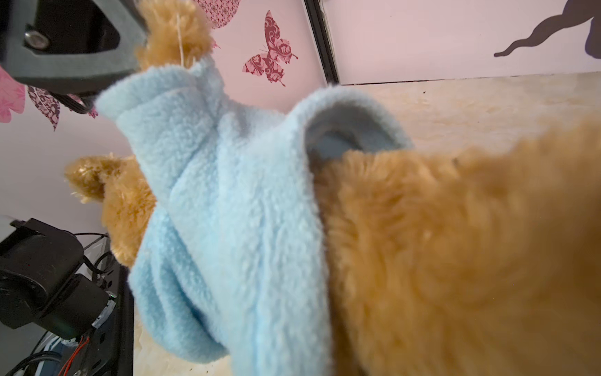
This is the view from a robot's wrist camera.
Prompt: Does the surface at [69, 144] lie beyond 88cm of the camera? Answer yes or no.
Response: No

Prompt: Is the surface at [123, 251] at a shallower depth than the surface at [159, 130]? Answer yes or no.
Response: No

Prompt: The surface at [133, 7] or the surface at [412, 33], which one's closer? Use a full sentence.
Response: Depth-wise, of the surface at [412, 33] and the surface at [133, 7], the nearer is the surface at [133, 7].

